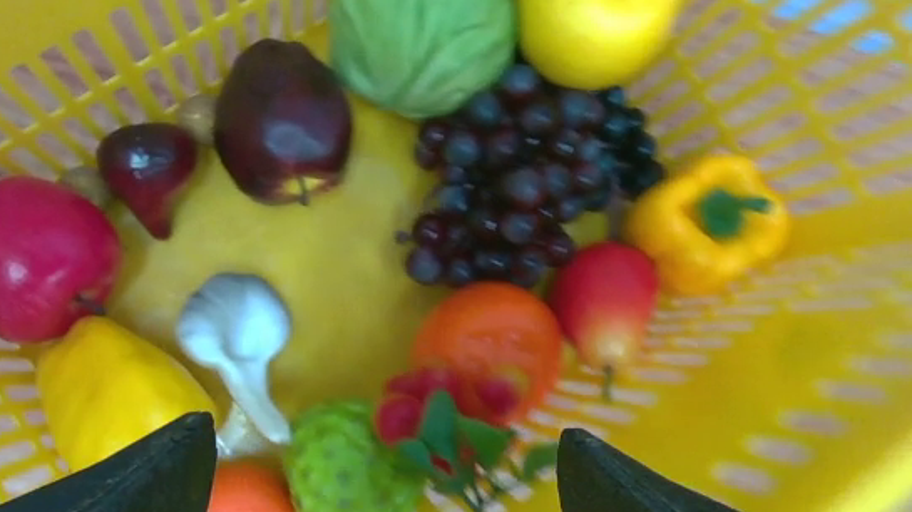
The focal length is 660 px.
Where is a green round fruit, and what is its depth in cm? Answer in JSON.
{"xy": [352, 489], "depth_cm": 31.0}
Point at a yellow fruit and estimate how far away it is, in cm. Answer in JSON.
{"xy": [598, 5], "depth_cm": 30.8}
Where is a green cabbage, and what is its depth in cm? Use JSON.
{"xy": [422, 20], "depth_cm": 31.1}
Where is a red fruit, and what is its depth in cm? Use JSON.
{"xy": [29, 248], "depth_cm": 29.6}
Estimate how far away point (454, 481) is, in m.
0.279
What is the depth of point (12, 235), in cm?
29.4
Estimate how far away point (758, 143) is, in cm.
33.8
